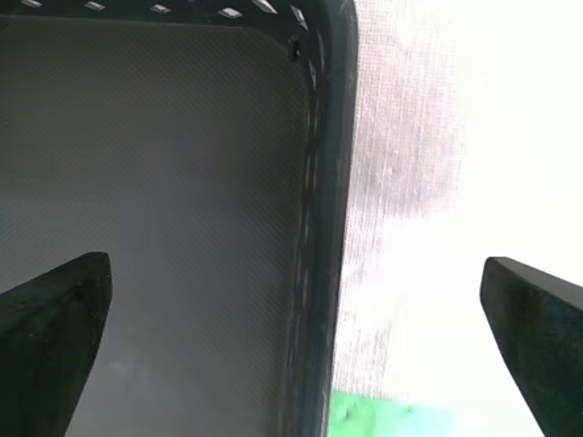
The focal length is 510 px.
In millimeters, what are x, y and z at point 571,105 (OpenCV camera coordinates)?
(78, -32, 144)

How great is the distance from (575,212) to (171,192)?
0.12 metres

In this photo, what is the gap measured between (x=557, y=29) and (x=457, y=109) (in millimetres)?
35

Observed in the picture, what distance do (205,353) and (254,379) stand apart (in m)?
0.02

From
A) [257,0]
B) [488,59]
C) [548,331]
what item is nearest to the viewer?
[548,331]

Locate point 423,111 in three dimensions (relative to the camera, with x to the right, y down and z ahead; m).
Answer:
(0.037, -0.031, 0.146)

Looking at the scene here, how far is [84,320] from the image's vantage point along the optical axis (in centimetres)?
9.1

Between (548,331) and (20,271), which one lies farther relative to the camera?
(20,271)

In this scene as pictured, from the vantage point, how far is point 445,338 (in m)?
0.15

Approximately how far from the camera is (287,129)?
147mm

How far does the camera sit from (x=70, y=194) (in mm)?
150

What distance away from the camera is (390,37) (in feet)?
0.47

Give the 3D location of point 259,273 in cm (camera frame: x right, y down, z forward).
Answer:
(-1.0, 1.6, 15.0)

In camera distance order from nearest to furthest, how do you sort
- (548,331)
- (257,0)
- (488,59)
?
(548,331) → (257,0) → (488,59)

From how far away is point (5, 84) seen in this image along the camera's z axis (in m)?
0.15

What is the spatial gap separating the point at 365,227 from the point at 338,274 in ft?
0.19

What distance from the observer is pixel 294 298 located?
15.0cm

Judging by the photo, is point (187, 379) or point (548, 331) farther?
point (187, 379)

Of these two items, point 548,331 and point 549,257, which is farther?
point 549,257

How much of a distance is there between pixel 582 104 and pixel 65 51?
151 millimetres

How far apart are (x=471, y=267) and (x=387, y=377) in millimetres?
40

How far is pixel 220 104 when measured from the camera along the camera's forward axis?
147mm

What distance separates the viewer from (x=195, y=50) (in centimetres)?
14.6
